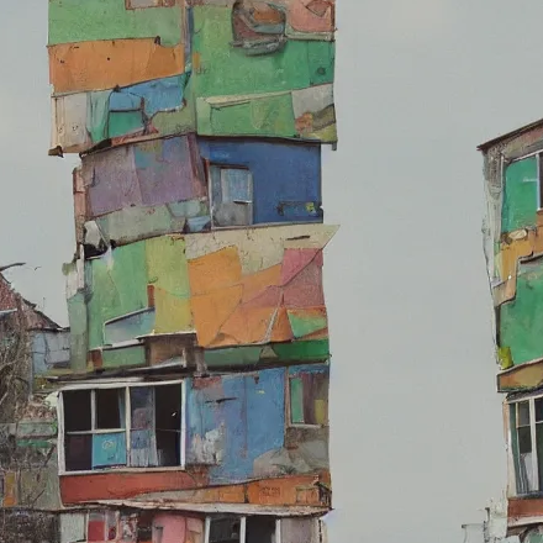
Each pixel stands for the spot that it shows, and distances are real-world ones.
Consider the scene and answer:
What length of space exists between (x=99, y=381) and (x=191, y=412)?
1803 mm

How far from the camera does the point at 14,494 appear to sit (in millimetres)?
43413

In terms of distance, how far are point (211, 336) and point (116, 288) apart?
206cm

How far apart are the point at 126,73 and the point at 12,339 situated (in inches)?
781

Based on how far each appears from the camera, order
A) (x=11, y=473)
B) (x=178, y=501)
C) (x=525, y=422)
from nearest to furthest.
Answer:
(x=525, y=422) < (x=178, y=501) < (x=11, y=473)

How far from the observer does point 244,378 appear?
89.9ft

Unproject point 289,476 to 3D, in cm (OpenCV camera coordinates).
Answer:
(29, 333, 2735)

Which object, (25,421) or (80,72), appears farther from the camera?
(25,421)

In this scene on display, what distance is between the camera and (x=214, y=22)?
27.9 meters

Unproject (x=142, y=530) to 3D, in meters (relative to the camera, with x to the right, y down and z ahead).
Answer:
(-2.06, 4.13, 27.09)

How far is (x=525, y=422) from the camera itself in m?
19.9

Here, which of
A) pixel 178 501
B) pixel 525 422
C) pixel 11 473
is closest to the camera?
pixel 525 422

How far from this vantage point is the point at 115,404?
1103 inches

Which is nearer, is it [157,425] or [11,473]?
[157,425]

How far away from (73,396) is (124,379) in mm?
1019

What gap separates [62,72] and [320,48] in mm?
4367

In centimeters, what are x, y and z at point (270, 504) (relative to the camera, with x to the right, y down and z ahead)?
(-1, 374, 2714)

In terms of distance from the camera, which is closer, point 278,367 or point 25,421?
point 278,367

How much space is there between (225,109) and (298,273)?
2.94 metres

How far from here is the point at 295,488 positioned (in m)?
27.3

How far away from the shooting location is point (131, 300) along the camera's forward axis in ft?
91.9

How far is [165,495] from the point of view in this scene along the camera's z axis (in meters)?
27.2

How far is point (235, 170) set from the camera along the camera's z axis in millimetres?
27972
